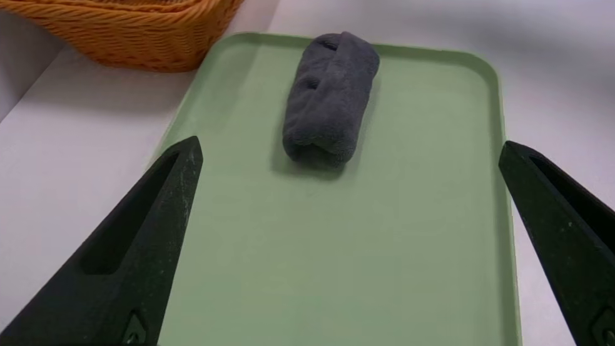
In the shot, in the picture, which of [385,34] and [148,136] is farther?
[385,34]

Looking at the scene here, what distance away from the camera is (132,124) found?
362mm

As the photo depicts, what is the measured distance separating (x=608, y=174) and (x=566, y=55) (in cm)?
13.6

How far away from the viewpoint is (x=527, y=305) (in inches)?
9.80

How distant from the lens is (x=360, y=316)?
0.828 feet

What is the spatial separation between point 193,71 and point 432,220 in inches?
10.37

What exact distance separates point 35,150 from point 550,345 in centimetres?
41.9

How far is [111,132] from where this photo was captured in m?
0.360

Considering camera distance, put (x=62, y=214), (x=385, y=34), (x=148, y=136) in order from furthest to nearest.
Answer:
(x=385, y=34), (x=148, y=136), (x=62, y=214)

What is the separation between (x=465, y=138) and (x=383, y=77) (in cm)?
9.6

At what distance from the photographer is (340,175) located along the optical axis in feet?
1.023

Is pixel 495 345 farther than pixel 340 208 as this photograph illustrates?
No

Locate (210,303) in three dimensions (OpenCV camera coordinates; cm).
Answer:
(-6.2, 8.5, 26.5)

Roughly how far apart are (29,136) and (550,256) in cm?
41.4

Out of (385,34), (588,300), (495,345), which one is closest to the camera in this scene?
(588,300)

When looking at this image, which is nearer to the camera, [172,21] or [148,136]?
[172,21]

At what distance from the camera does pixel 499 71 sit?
1.198ft

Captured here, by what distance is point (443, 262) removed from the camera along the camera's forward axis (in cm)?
26.7

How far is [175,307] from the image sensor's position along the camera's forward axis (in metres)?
0.265

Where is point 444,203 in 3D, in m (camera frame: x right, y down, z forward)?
(0.100, 0.022, 0.291)

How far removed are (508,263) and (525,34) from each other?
25.3 cm

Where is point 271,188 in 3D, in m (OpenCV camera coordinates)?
(-0.027, 0.012, 0.310)

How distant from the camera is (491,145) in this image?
31.6 centimetres
